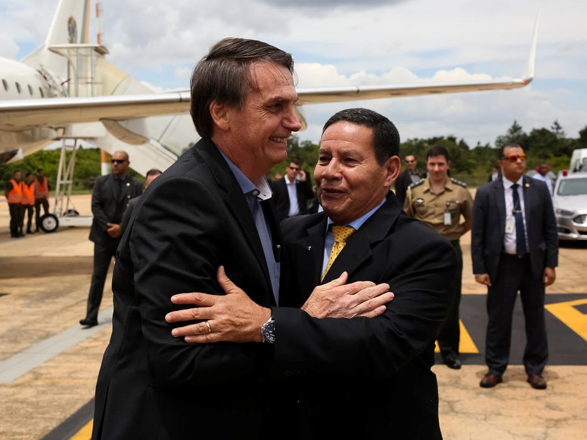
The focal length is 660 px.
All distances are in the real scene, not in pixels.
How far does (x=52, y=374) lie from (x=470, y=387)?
3.51 metres

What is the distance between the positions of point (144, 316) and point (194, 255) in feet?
0.62

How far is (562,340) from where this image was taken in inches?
266

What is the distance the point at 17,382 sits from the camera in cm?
536

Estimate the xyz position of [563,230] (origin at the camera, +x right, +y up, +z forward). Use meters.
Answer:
(5.79, -0.22, 14.38)

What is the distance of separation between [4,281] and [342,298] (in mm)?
10020

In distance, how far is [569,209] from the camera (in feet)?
47.2

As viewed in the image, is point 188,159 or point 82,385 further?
point 82,385

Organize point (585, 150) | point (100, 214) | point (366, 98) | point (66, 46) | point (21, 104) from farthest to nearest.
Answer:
point (585, 150), point (66, 46), point (366, 98), point (21, 104), point (100, 214)

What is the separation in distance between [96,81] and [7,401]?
14.2 m

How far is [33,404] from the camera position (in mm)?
4834

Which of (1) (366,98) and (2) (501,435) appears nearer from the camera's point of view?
(2) (501,435)

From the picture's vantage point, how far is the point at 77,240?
16550 mm

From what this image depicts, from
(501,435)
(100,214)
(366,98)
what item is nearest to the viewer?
(501,435)

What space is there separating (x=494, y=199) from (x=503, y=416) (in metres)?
1.78

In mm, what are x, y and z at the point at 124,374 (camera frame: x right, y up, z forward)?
(-418, -383, 1607)

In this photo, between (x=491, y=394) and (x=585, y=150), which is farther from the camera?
(x=585, y=150)

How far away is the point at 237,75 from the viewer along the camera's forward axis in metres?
1.65

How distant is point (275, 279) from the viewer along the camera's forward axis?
182cm

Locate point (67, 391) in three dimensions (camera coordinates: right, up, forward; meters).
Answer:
(-1.79, -1.36, 5.11)

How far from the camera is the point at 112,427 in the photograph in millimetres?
1610

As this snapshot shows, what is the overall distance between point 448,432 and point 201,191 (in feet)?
11.1

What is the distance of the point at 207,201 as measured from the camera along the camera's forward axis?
153 centimetres
